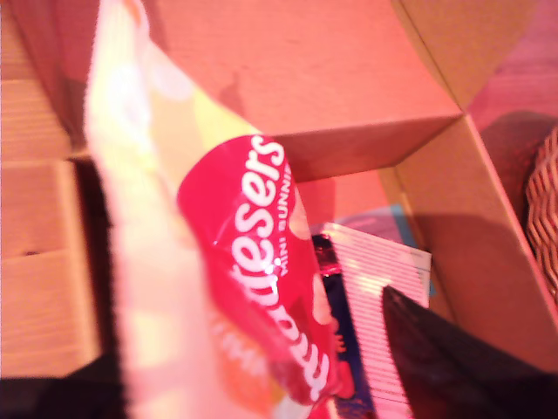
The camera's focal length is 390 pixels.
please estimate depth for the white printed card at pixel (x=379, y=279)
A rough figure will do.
24 centimeters

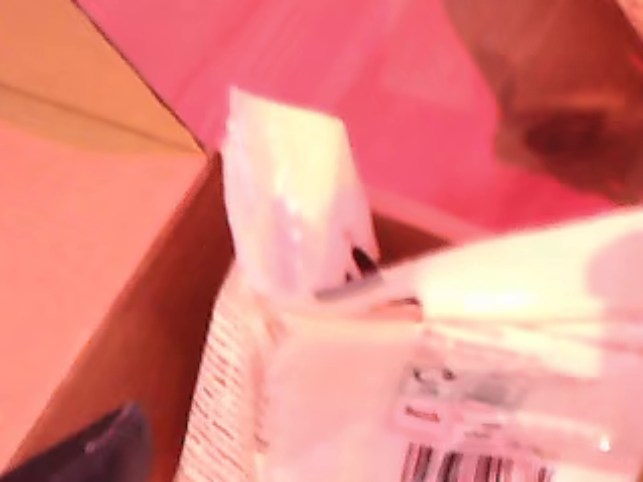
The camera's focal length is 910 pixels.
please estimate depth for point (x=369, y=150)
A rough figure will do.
28 centimeters

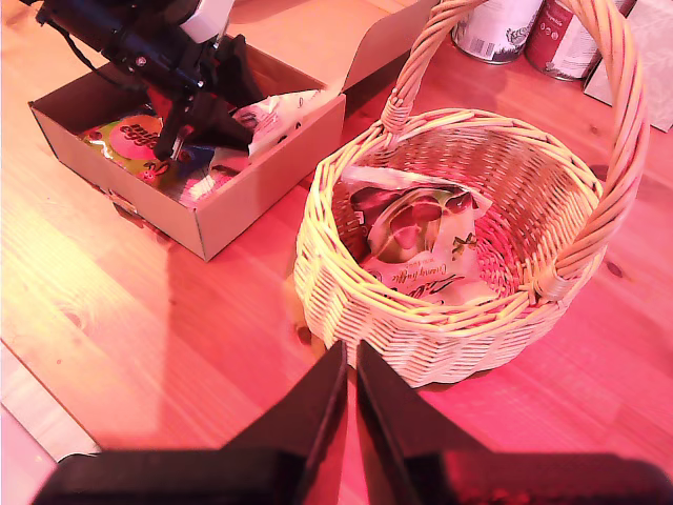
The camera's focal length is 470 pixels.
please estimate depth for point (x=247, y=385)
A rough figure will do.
36 centimeters

